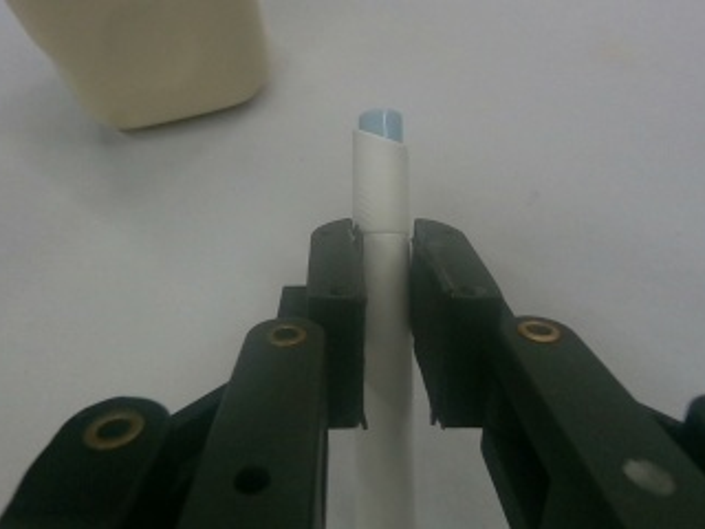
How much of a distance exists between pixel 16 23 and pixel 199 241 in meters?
0.191

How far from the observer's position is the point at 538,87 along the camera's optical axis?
8.21 inches

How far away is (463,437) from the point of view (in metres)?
0.137

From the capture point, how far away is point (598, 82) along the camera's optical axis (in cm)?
20.8

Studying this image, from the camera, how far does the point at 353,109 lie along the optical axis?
0.206 meters

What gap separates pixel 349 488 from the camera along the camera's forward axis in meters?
0.129

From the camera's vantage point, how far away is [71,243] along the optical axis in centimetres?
17.7

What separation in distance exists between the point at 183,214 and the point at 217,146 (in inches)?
1.41

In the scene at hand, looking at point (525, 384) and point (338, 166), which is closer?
point (525, 384)

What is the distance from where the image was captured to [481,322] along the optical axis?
7.8cm

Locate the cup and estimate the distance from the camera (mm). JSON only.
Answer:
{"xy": [148, 56], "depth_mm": 171}

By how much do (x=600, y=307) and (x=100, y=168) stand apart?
19.6 centimetres

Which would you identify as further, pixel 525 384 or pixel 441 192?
pixel 441 192

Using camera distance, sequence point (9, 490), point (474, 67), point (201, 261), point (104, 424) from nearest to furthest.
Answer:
point (104, 424) → point (9, 490) → point (201, 261) → point (474, 67)

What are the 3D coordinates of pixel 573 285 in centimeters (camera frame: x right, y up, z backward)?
(7.4, -0.7, -16.0)

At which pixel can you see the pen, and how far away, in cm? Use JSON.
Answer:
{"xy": [382, 221], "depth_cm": 10.0}

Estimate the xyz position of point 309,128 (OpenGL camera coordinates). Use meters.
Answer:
(-0.018, 0.057, -0.202)

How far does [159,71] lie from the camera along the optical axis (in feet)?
0.582
